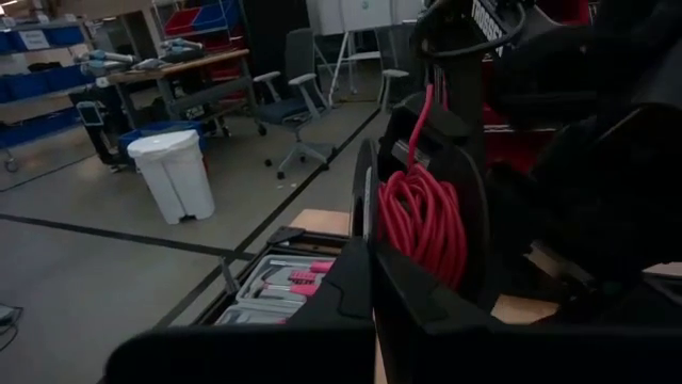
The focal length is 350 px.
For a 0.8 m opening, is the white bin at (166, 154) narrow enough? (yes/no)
yes
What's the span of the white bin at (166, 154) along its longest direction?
0.62 m
